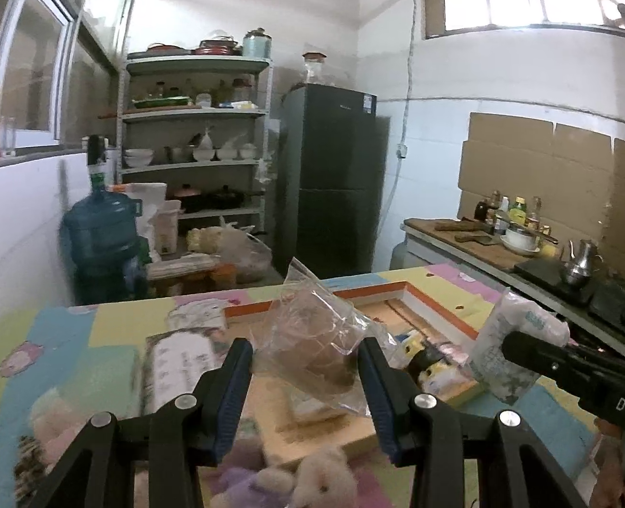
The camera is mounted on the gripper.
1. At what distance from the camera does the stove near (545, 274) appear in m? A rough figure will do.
0.8
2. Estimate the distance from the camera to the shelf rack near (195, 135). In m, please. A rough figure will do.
1.9
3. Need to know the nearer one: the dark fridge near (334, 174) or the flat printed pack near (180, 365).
flat printed pack
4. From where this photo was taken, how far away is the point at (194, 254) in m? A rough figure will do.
1.1
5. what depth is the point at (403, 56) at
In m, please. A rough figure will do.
1.8
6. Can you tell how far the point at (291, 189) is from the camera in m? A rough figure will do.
2.0
